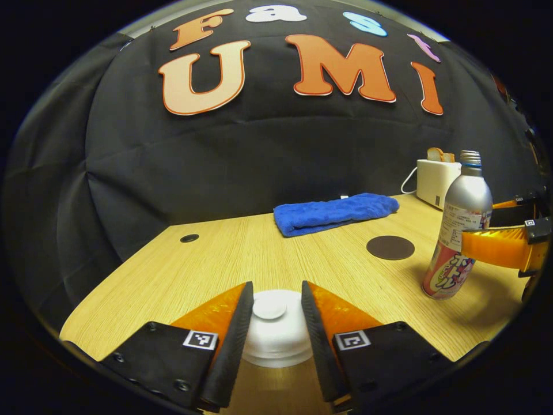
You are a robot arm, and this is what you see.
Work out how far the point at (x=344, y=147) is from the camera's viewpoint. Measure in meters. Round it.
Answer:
0.51 meters.
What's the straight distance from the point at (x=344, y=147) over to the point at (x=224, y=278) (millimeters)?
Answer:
510 millimeters.
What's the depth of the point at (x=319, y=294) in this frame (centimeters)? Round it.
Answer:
12 centimeters.
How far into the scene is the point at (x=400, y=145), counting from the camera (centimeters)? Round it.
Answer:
49 centimeters.
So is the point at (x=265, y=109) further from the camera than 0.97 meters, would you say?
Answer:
No.
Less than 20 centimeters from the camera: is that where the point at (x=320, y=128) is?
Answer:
No.
